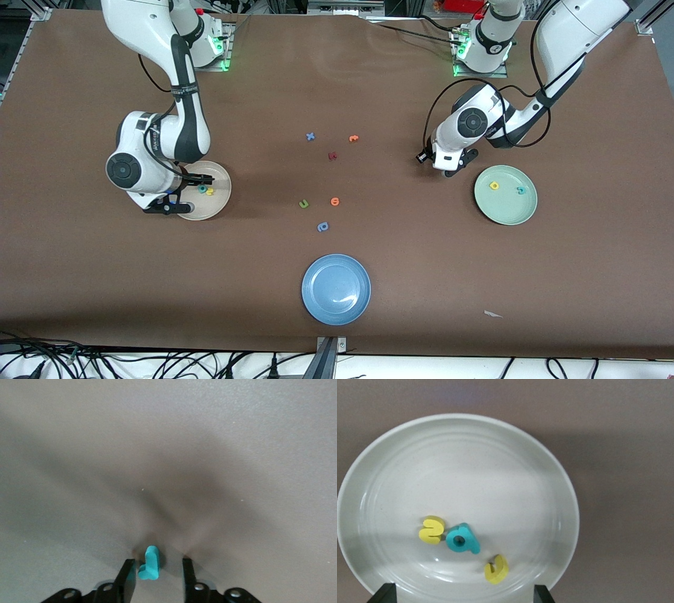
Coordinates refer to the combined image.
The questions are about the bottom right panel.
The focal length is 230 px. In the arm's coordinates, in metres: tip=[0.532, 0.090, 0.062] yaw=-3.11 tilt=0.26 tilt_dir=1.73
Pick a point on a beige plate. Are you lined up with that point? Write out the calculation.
Beige plate: pixel (469, 432)
Spot straight below the gripper: (468, 548)
Error right in the picture ≈ 0.004 m
Error up in the picture ≈ 0.102 m
Picture right, in the arm's axes = (cos(yaw), sin(yaw)) = (cos(-3.11), sin(-3.11)) = (-1.000, -0.032)
Picture up, in the arm's axes = (-sin(yaw), cos(yaw)) = (0.032, -1.000)
Move = error right · picture right + error up · picture up = 0.004 · (-1.000, -0.032) + 0.102 · (0.032, -1.000) = (-0.001, -0.102) m
Target = tip + move = (0.532, 0.090) + (-0.001, -0.102) = (0.531, -0.012) m
Length of the move = √((-0.001)² + (-0.102)²) = 0.102 m
Lined up (within 0.02 m)? 0.102 ≥ 0.02, so no
